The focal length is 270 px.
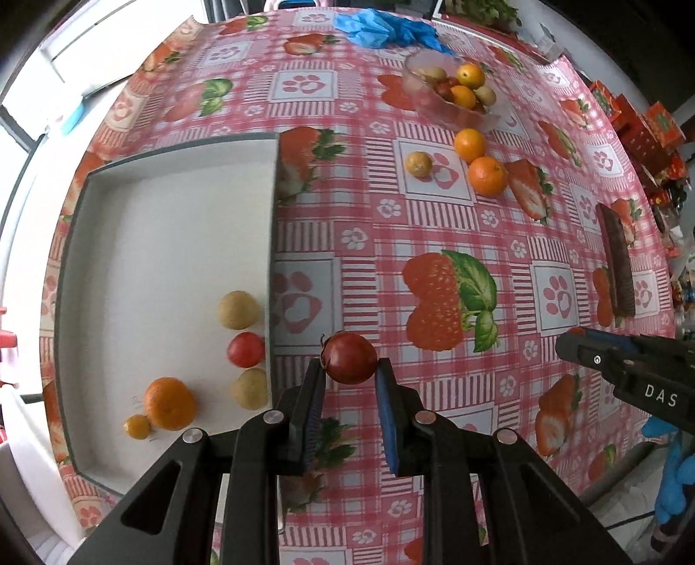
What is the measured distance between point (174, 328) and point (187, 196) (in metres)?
0.11

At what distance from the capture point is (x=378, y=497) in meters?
0.17

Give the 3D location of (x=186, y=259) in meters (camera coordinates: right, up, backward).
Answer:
(-0.127, 0.028, -0.180)

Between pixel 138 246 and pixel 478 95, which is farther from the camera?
pixel 478 95

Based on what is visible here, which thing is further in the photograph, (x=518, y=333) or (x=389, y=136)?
(x=389, y=136)

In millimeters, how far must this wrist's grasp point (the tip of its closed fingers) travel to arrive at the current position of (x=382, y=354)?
62

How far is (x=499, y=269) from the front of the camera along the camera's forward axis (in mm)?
211

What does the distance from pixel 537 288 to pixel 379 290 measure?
0.16m

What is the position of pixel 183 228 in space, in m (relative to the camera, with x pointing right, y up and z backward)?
(-0.135, 0.055, -0.184)

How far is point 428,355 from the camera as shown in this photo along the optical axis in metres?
0.19

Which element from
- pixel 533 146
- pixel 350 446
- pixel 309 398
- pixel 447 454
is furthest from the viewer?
pixel 533 146

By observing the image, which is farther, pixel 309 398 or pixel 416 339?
pixel 416 339

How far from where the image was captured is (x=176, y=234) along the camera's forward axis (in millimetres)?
182

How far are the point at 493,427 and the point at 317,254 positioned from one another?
20.4 centimetres

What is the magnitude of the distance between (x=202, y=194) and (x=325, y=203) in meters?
0.11

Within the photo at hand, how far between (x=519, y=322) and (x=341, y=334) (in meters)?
0.18

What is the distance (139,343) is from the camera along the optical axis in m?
0.16

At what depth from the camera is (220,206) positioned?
0.19 m

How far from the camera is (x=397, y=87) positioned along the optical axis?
243 mm

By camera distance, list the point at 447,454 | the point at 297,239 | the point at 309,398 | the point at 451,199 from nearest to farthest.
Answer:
the point at 447,454 → the point at 309,398 → the point at 297,239 → the point at 451,199

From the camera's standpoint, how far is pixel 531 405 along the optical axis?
0.628 ft

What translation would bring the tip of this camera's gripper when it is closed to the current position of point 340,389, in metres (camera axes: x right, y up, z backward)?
(-0.007, -0.030, -0.050)

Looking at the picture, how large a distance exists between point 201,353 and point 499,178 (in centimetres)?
28.2

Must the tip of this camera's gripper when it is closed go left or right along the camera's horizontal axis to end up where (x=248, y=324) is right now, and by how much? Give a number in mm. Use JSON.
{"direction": "left", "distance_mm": 66}

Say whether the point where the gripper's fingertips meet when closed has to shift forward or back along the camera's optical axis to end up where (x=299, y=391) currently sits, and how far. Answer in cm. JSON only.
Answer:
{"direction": "back", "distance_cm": 3.4}

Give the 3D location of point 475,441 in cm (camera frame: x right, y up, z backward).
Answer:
(4.0, -4.6, -6.9)

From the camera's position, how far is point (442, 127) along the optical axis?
0.776 feet
